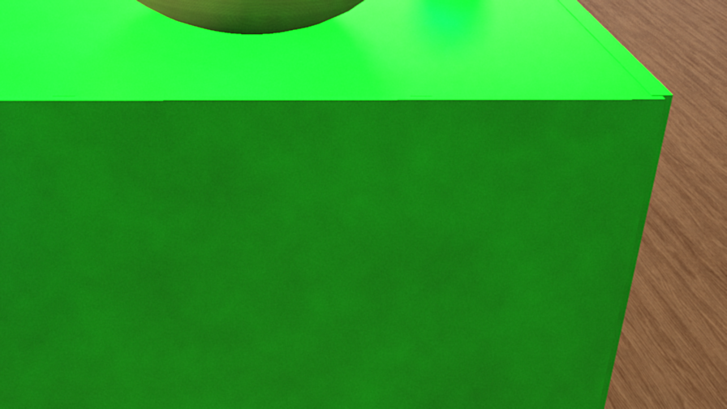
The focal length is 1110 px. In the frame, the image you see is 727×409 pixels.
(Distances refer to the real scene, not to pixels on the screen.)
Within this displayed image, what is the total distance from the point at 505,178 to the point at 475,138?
0.087 feet

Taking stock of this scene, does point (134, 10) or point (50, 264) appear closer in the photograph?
point (50, 264)

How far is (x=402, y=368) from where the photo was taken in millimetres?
557

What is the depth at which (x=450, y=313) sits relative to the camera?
546 mm

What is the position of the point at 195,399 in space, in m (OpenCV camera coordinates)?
(-0.082, 0.096, 0.545)

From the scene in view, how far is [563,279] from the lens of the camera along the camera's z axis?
547mm

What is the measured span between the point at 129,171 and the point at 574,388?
0.260 m

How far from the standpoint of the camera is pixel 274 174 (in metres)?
0.492

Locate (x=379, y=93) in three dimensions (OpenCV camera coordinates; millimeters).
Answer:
(7, -49, 489)

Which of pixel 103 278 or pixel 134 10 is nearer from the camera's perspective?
pixel 103 278

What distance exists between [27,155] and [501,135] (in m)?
0.207

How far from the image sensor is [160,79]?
486 mm

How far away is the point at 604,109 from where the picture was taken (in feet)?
1.654

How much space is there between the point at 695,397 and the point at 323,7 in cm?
237.7

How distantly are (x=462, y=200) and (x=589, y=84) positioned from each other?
0.080 meters

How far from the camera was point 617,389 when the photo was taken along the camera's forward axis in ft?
8.786

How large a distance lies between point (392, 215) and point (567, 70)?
11.1 centimetres

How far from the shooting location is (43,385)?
1.726ft

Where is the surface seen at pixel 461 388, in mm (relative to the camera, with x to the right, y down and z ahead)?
(50, 94, 570)

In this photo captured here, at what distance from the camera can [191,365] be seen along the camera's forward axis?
1.755 feet
